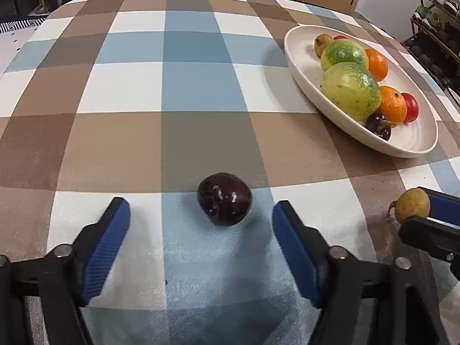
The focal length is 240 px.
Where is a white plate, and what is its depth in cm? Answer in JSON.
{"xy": [298, 46], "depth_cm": 28.2}
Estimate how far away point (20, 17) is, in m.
1.406
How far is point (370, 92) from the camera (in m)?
0.175
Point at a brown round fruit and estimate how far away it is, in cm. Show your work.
Location: (226, 198)
Endpoints: (209, 176), (241, 220)
Size in the image = √((241 - 209)² + (220 - 176)²) = 54 px
Real size ≈ 3.2 cm
Depth = focal length · real size / size in the image = 240 · 3.2 / 54 = 14.2 cm
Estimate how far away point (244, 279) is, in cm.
12.5
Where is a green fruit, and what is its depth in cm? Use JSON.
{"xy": [349, 85], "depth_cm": 17.9}
